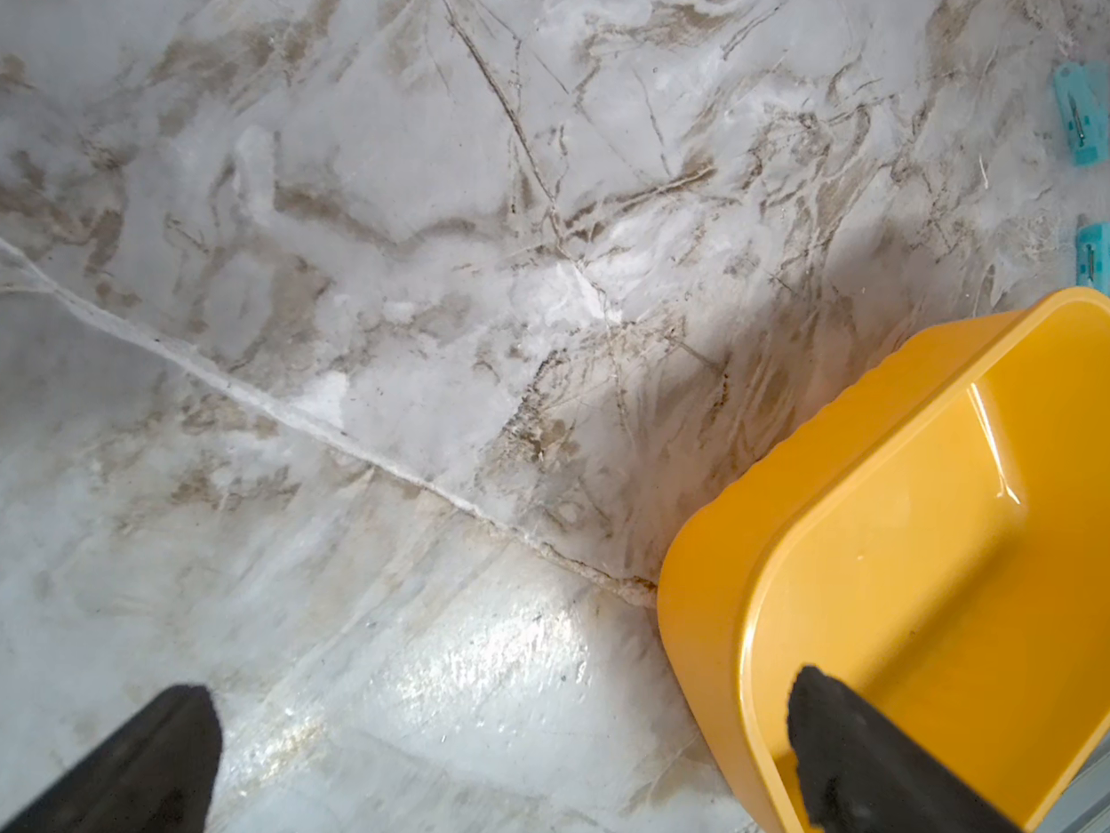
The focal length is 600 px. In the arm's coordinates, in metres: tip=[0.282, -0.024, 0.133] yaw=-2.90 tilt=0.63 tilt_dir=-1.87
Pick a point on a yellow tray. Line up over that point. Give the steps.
Yellow tray: pixel (950, 545)
Going straight down, the gripper lands at: (385, 548)
Gap right in the image ~ 0.290 m
Gap up in the image ~ -0.021 m
Image right, in the arm's axes = (cos(yaw), sin(yaw)) = (cos(-2.90), sin(-2.90)) = (-0.971, -0.239)
Image up, in the arm's axes = (-sin(yaw), cos(yaw)) = (0.239, -0.971)
Move = gap right * image right + gap up * image up = 0.290 * (-0.971, -0.239) + (-0.021) * (0.239, -0.971) = (-0.287, -0.049) m
New position = tip + move = (0.282, -0.024) + (-0.287, -0.049) = (-0.005, -0.073) m
Length of the move = sqrt((-0.287)**2 + (-0.049)**2) = 0.291 m
Lined up already (within 0.02 m)? 0.291 >= 0.02, so no
